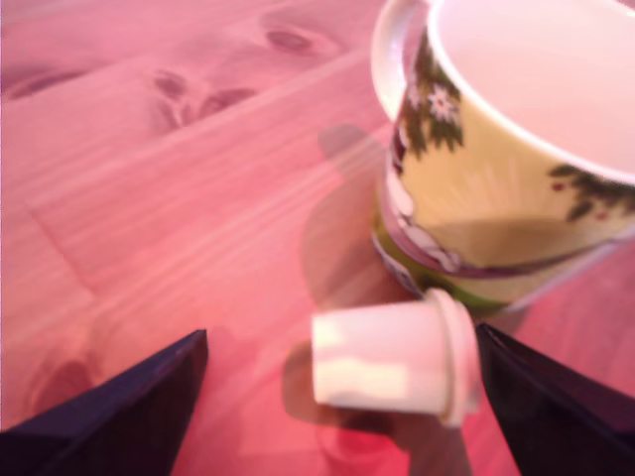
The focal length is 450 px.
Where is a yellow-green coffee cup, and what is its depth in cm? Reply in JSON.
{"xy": [496, 169], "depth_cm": 10.1}
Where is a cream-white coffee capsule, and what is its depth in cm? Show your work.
Location: (397, 357)
Opposite edges: (313, 358), (478, 358)
Size in pixels = 478 - 313 = 165 px
Physical size ≈ 4.3 cm
Depth = focal length · physical size / size in pixels = 450 · 4.3 / 165 = 11.7 cm
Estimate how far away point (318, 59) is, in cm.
22.4
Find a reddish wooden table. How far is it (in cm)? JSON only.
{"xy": [178, 178], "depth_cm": 17.0}
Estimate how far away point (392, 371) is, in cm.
11.7
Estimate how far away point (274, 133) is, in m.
0.191
